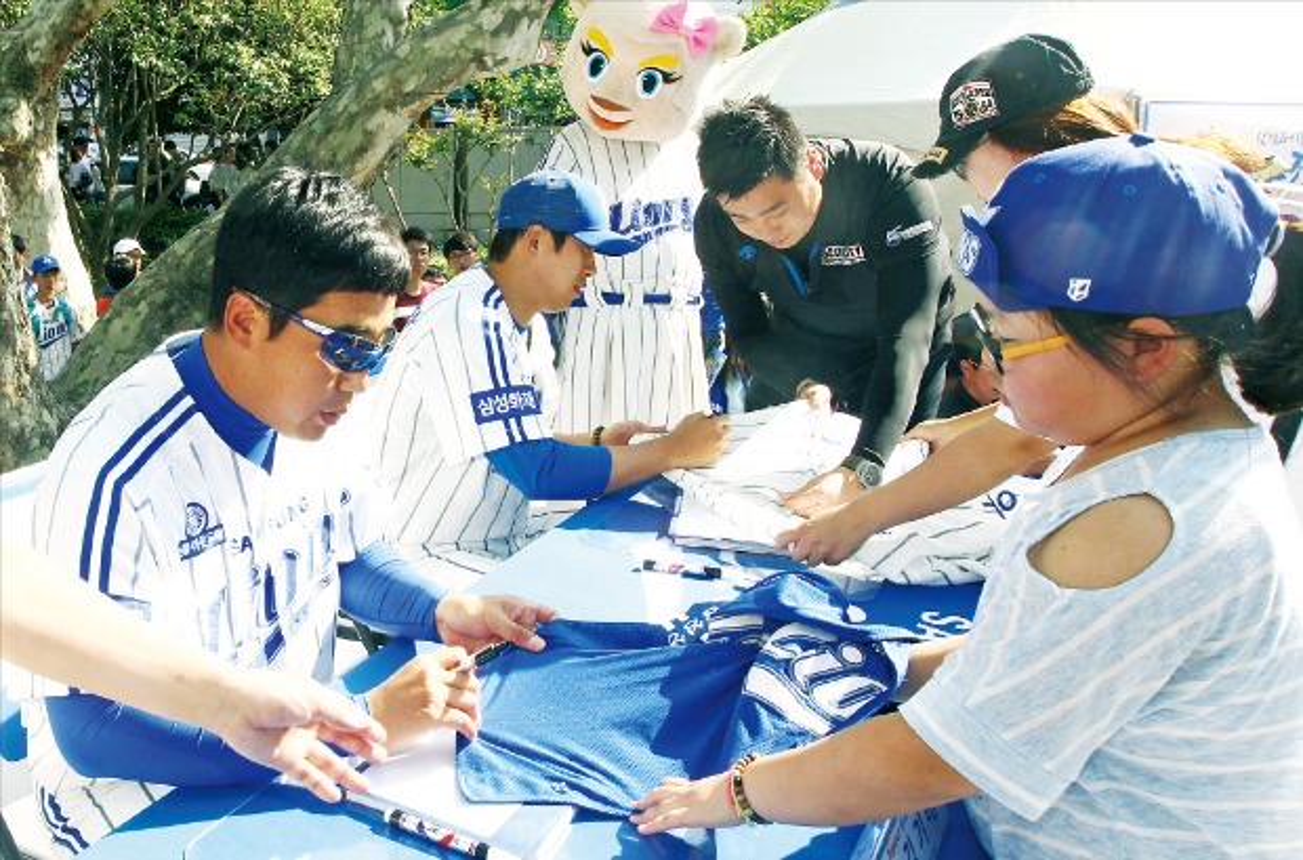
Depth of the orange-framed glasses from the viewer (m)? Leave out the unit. 1.30
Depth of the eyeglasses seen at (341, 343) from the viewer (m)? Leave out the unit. 1.58
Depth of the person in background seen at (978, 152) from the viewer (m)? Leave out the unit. 1.93
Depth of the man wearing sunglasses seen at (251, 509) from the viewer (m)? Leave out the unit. 1.60
